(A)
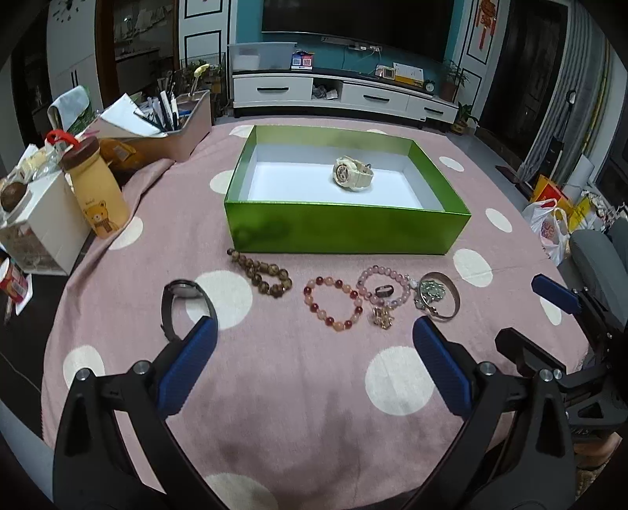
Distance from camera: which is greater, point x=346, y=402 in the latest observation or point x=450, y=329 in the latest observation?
point x=450, y=329 in the latest observation
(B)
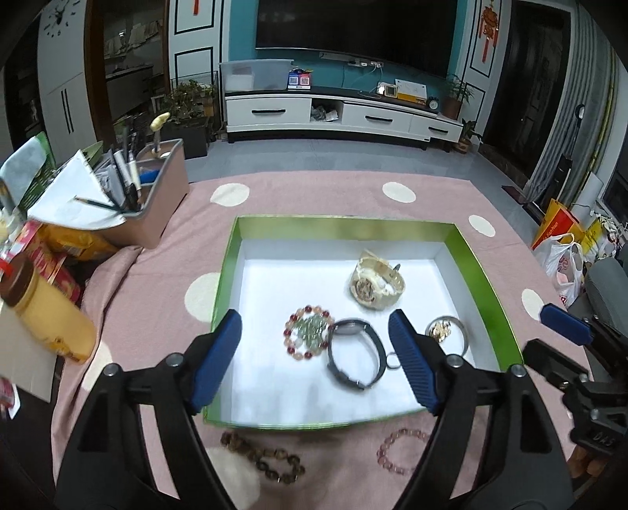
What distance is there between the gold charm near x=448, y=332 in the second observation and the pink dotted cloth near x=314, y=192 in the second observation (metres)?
0.31
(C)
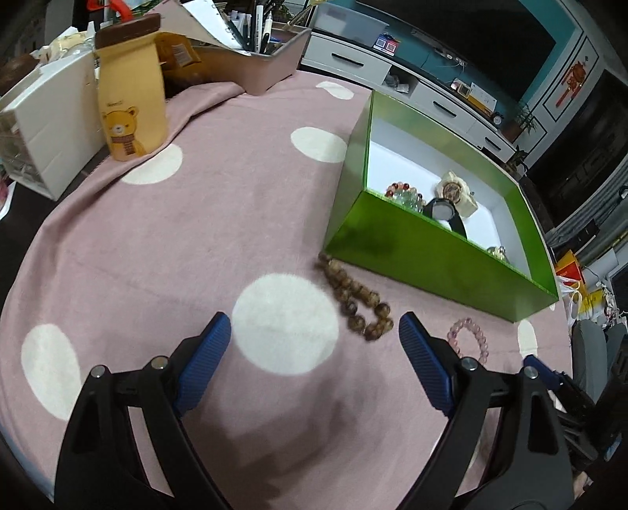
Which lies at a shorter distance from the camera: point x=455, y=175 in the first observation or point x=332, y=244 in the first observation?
point x=332, y=244 in the first observation
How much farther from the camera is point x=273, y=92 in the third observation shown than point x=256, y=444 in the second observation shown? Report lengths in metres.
0.15
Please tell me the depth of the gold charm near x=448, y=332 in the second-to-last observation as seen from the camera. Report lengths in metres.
0.23
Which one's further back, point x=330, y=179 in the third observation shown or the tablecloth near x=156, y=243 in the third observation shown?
point x=330, y=179 in the third observation shown
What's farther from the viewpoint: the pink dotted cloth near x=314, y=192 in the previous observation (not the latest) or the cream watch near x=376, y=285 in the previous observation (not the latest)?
pink dotted cloth
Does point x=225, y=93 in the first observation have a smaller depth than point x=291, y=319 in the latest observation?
No
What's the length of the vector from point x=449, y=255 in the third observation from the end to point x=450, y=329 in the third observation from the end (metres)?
0.11
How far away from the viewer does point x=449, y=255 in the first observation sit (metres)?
0.30
